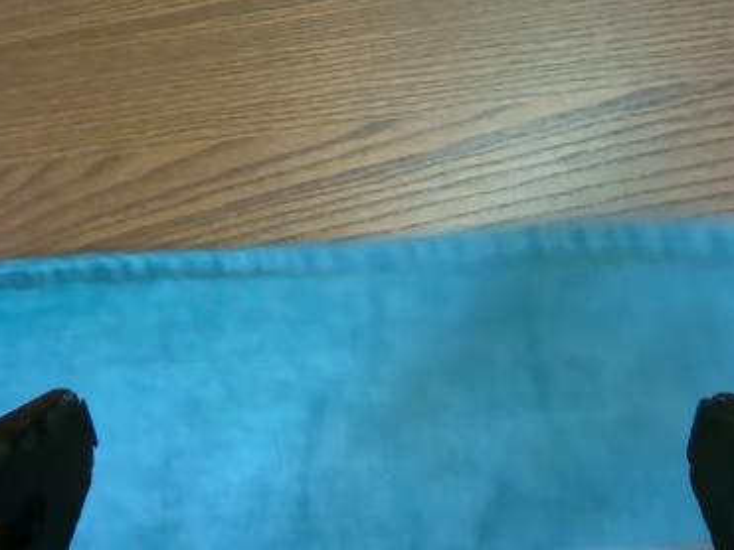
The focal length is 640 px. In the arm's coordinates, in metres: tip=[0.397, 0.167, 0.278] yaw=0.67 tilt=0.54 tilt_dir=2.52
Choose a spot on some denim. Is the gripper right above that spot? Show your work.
Denim: pixel (424, 392)
Going straight down, the gripper lands at: (472, 294)
Gap right in the picture ~ -0.028 m
Gap up in the picture ~ -0.058 m
Picture right, in the arm's axes = (cos(yaw), sin(yaw)) = (cos(0.67), sin(0.67)) = (0.784, 0.621)
Picture up, in the arm's axes = (-sin(yaw), cos(yaw)) = (-0.621, 0.784)
Move = gap right * picture right + gap up * picture up = -0.028 * (0.784, 0.621) + (-0.058) * (-0.621, 0.784) = (0.014, -0.063) m
Goal = tip + move = (0.397, 0.167) + (0.014, -0.063) = (0.411, 0.104) m
Length of the move = sqrt(0.014**2 + (-0.063)**2) = 0.065 m
Lined up (within 0.02 m)? 0.065 >= 0.02, so no
